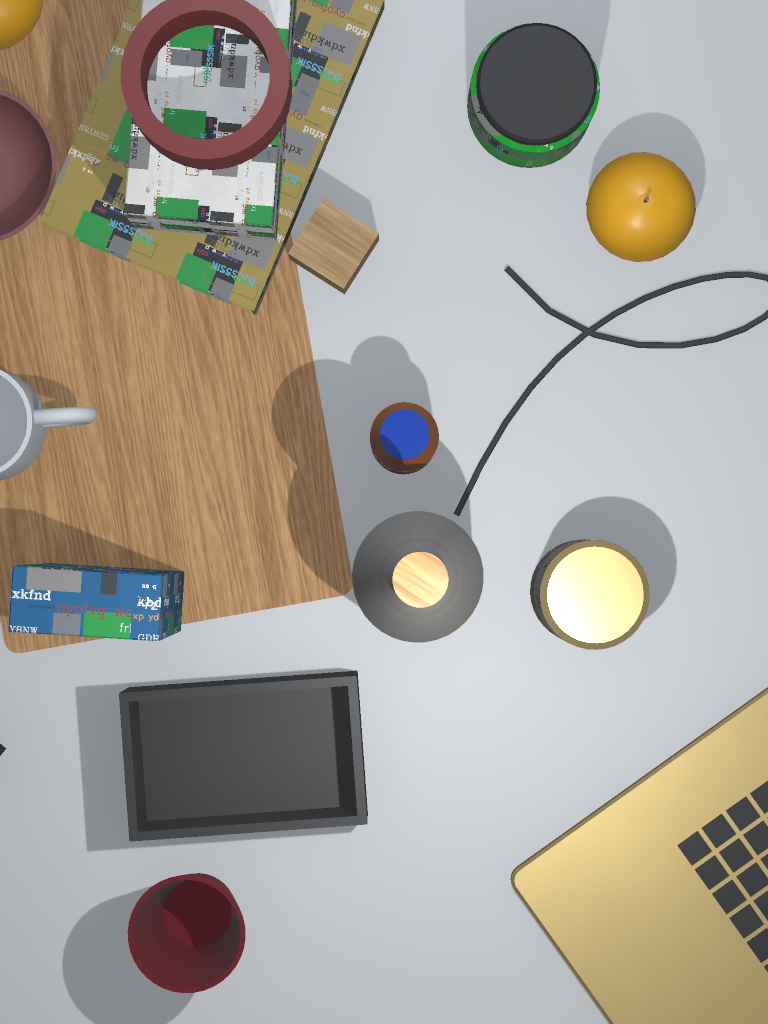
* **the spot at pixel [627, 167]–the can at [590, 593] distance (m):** 0.3
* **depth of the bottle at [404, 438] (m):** 1.7
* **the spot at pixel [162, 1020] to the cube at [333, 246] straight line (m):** 0.5
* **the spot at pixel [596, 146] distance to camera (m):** 1.8
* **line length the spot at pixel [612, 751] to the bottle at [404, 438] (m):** 0.3
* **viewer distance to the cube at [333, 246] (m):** 1.8
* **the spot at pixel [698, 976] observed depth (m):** 1.8
